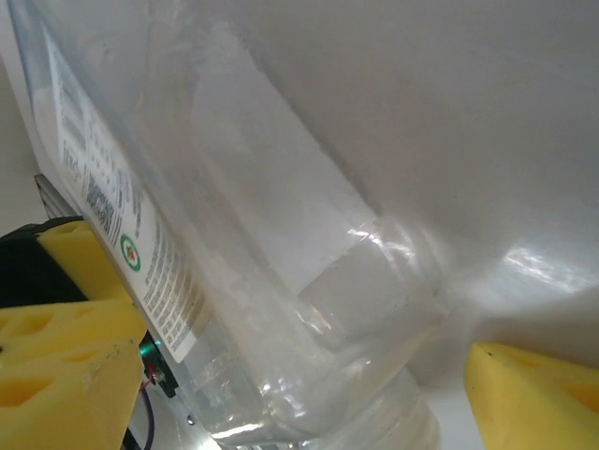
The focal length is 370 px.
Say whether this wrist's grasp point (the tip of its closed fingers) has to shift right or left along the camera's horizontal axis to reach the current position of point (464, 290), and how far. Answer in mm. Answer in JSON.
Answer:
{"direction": "right", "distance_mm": 40}

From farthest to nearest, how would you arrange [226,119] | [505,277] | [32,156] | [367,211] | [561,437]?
[32,156]
[226,119]
[367,211]
[505,277]
[561,437]

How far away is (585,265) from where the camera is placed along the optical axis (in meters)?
0.070

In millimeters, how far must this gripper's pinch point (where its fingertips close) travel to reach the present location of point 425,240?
43

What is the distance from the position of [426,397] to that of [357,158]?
0.077 metres

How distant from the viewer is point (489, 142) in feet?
0.246

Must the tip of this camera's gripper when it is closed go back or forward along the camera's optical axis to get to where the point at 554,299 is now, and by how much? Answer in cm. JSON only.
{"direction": "back", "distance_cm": 1.8}

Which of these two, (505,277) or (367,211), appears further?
(367,211)

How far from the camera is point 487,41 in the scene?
69mm

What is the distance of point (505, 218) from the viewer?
0.078 m

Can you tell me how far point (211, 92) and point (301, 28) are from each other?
0.174 ft

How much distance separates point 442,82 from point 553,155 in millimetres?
26

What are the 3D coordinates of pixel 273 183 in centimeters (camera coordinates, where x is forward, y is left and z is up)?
(13.1, 0.8, 1.5)

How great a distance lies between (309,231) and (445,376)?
0.060 metres

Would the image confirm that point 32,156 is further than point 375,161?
Yes

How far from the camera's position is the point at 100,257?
18.0 cm

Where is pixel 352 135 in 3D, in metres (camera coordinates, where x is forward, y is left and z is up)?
(0.100, -0.015, 0.024)

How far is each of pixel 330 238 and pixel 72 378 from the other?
0.077 metres

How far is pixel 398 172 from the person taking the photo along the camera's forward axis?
0.094 meters

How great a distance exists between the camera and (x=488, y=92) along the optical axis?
72 mm

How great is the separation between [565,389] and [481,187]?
42 mm

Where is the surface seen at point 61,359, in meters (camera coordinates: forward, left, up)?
(0.077, 0.050, -0.029)

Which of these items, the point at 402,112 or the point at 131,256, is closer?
the point at 402,112

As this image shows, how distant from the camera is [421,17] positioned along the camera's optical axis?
0.251ft

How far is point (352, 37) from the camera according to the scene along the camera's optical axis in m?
0.090

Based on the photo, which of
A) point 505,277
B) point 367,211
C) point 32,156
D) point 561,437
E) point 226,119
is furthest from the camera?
point 32,156

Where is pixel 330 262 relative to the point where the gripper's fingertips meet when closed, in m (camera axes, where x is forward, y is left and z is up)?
(0.026, -0.009, 0.021)
